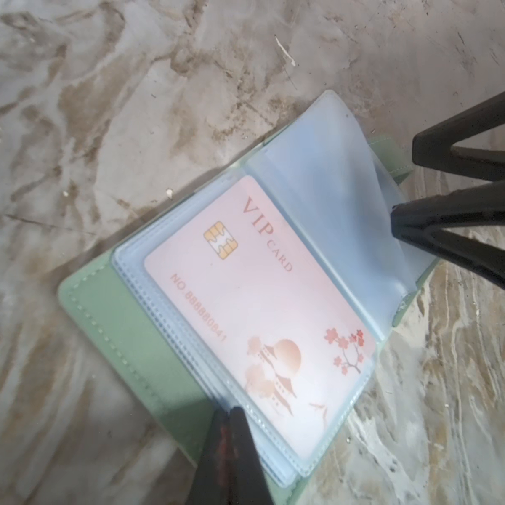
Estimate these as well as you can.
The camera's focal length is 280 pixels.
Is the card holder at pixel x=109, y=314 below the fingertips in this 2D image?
No.

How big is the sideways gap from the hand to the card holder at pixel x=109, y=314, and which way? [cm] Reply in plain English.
Around 3.5 centimetres left.

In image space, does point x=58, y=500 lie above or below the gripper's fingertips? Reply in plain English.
In the 2D image, point x=58, y=500 is below the gripper's fingertips.

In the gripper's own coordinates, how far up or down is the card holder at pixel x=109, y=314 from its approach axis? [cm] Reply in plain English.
Offset is 3.6 centimetres up.

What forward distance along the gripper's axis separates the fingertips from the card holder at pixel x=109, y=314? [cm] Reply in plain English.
Estimated 1.1 centimetres.

